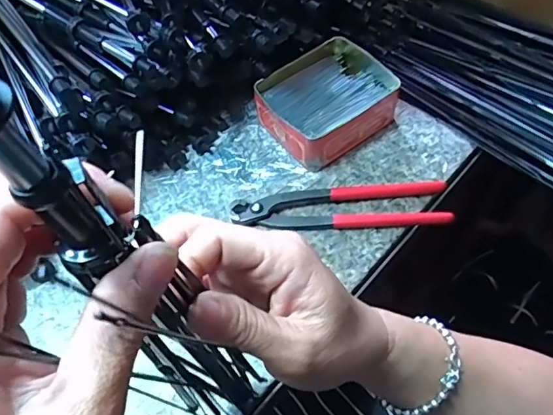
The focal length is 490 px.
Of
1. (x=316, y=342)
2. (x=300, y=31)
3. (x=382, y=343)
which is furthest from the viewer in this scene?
(x=300, y=31)

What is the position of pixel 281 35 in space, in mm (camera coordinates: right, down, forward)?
(4, -159, 453)

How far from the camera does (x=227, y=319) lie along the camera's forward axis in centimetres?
19.9

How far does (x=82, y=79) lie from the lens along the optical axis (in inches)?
17.09

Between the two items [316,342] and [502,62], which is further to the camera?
[502,62]

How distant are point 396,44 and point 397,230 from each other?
0.833 feet

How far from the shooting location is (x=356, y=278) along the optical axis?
422mm

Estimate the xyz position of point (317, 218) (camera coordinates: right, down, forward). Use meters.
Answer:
(0.037, 0.010, 0.444)

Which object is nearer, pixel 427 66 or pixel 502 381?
pixel 502 381

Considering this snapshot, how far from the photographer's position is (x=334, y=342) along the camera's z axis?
0.218m

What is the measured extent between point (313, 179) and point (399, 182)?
83 millimetres

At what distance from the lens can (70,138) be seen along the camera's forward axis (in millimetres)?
402

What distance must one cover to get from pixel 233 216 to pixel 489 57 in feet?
1.059

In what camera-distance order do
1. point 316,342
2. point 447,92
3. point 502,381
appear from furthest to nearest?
point 447,92 → point 502,381 → point 316,342

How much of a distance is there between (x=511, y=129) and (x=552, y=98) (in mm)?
48

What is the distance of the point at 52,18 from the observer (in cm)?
46.3

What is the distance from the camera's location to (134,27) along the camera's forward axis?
1.366ft

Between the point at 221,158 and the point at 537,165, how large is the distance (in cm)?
30.0

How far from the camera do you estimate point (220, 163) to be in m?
0.499

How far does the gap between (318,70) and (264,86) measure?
0.073 m

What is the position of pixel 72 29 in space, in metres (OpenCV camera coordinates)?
(-0.182, -0.159, 0.439)

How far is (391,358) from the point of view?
0.252m

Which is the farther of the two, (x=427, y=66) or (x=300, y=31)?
(x=427, y=66)
